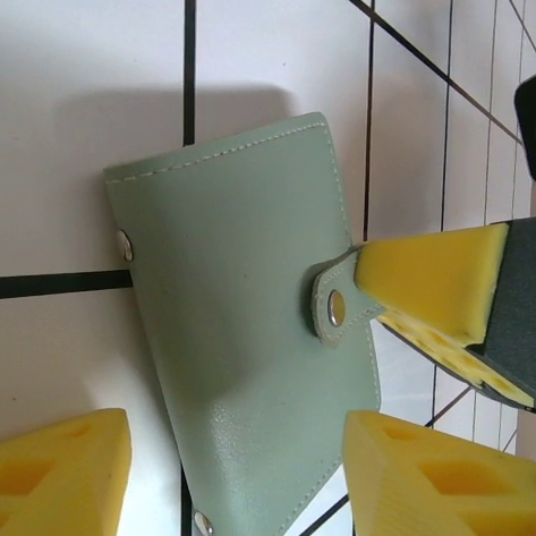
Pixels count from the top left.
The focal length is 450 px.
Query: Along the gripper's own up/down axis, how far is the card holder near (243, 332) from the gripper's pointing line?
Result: 0.012 m up
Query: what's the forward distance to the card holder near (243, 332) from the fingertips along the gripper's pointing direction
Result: 0.018 m
